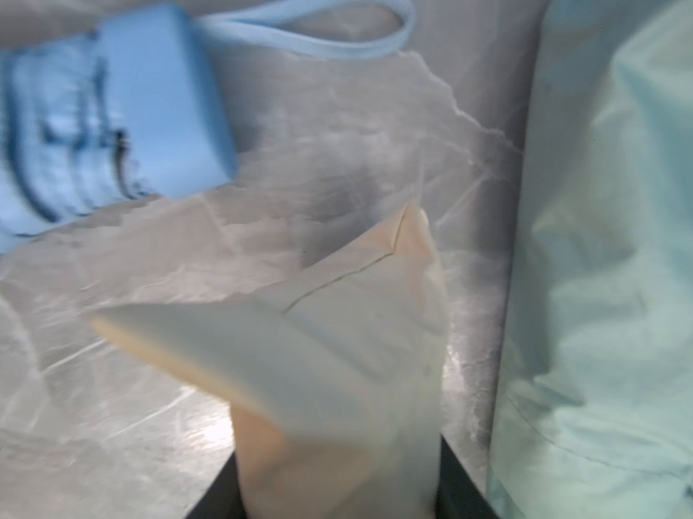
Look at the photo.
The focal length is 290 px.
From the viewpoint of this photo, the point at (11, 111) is 7.9 centimeters away.
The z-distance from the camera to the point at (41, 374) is 12.9 centimeters.
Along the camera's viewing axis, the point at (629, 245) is 7.8 centimeters out.
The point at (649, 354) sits 8.2 centimeters from the camera.
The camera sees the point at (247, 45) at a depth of 10.7 centimeters.
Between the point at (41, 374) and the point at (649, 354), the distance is 22.6 centimeters.
